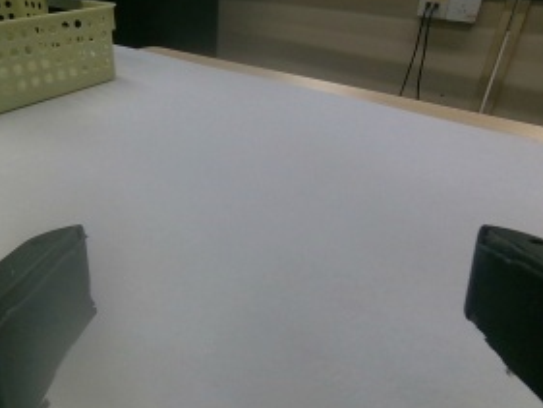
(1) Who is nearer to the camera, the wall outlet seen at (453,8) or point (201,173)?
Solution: point (201,173)
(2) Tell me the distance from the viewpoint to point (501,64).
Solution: 133.3 cm
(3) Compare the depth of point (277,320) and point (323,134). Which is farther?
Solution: point (323,134)
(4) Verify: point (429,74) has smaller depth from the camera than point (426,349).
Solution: no
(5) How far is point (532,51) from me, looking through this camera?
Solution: 128.5 cm
